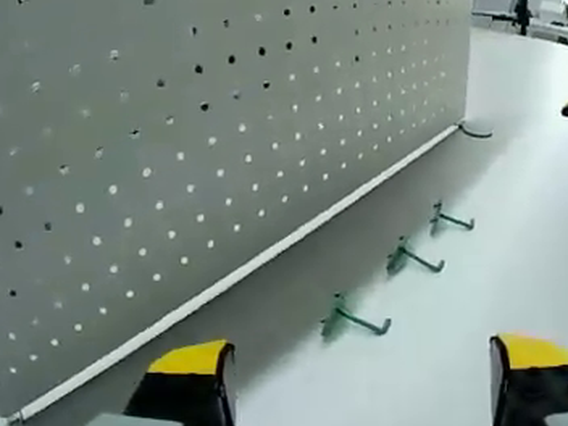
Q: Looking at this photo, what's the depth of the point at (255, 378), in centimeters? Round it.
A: 22 centimeters
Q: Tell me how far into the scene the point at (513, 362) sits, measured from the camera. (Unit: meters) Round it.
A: 0.08 meters
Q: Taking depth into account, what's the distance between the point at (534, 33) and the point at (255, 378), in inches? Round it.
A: 152 inches
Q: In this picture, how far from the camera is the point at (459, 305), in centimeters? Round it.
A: 24 centimeters
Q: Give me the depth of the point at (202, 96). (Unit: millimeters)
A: 216 millimeters
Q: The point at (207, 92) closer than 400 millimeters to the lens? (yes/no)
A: yes
